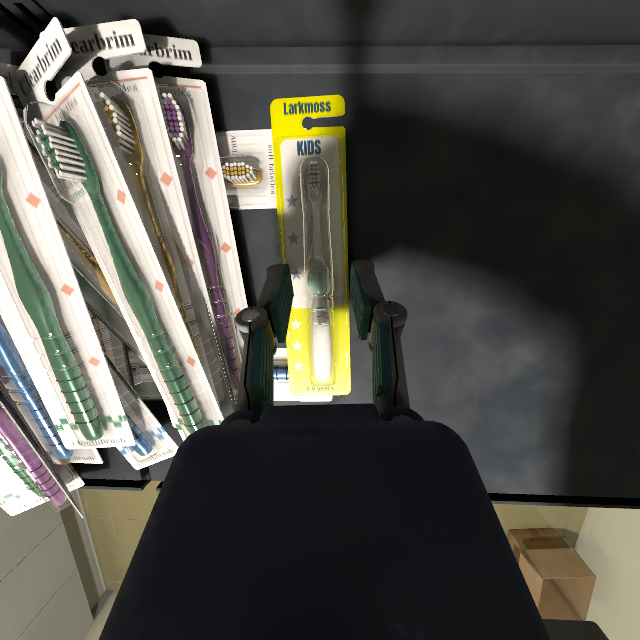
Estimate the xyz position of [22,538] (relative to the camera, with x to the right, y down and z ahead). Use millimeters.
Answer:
(-1543, 1133, 1169)

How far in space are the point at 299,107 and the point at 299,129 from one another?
0.013 meters

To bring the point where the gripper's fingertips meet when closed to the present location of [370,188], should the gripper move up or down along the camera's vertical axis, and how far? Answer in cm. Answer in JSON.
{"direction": "up", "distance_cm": 7.8}

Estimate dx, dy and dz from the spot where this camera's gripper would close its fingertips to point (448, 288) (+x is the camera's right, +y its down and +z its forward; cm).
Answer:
(10.0, -0.8, 4.1)

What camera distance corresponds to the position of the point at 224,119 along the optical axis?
6.10 inches

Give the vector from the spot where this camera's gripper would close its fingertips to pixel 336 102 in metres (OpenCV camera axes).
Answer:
(0.010, -0.128, 0.015)

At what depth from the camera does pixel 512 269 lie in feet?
0.565

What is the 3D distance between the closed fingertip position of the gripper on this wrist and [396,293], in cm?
7.4

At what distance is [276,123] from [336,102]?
0.139 feet

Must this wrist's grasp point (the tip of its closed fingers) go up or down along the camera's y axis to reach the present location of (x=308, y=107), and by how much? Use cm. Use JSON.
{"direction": "up", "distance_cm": 12.6}

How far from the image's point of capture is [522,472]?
0.213 metres

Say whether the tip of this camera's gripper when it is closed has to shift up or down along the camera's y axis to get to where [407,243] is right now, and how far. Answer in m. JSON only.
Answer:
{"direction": "up", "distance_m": 0.041}

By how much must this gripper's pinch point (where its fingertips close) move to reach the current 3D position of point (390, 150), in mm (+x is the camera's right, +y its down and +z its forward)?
(48, -101, 21)

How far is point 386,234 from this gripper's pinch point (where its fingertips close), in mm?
76

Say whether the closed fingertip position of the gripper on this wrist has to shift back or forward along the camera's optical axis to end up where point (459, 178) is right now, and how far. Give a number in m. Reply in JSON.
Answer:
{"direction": "forward", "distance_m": 0.024}

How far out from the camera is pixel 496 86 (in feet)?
0.482

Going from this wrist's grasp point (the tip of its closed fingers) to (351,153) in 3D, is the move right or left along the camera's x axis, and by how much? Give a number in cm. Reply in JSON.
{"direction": "right", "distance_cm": 2.1}

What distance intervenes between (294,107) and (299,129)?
1.4 centimetres

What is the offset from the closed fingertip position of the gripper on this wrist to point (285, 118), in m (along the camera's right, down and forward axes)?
(-0.024, -0.120, 0.017)

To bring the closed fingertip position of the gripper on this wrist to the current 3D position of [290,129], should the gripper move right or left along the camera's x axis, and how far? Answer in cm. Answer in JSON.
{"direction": "left", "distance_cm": 2.1}
